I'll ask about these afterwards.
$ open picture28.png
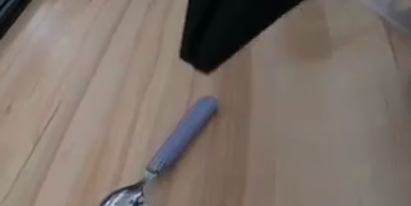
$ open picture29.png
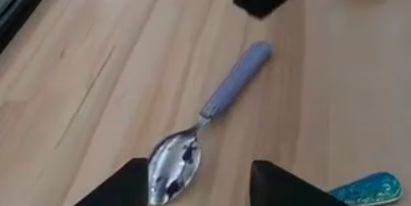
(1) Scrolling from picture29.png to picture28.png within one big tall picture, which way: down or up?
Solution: up
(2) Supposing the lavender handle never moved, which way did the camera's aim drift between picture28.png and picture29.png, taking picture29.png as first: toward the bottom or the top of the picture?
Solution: the top
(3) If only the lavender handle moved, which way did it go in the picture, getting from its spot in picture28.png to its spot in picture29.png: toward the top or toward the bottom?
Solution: toward the top
